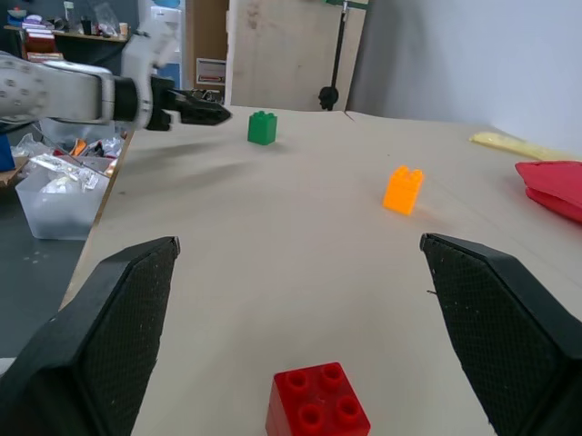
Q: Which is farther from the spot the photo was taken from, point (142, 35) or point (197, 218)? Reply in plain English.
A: Out of point (142, 35) and point (197, 218), the one further from the camera is point (142, 35).
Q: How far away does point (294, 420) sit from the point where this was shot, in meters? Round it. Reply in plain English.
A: The range from the camera to point (294, 420) is 0.14 m.
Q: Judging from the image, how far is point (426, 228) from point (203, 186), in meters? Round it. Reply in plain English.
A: As the crow flies, point (426, 228) to point (203, 186) is 0.24 m.
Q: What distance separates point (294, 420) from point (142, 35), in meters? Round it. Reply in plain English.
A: Measured point to point, point (294, 420) and point (142, 35) are 0.40 m apart.
